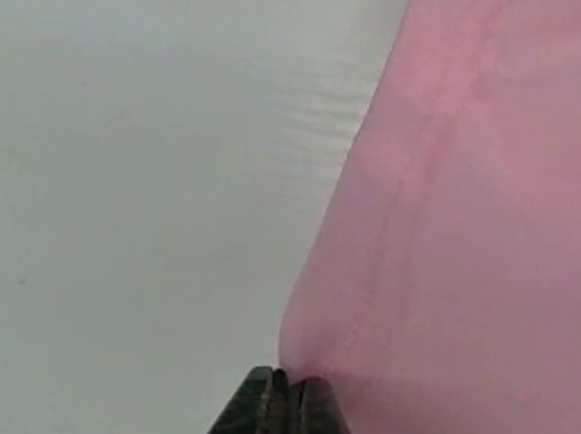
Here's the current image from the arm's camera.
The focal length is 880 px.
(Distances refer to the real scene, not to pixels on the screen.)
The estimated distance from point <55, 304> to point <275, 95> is ninety-two millimetres.
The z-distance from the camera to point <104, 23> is two hundred fifty-five millimetres.
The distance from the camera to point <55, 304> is two hundred sixty-four millimetres.
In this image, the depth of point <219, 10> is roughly two hundred forty-two millimetres.
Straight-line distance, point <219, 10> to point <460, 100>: seventy-three millimetres.
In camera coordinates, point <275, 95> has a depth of two hundred thirty-six millimetres.
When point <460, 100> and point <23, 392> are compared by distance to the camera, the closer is point <460, 100>.
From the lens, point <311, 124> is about two hundred thirty-two millimetres away.
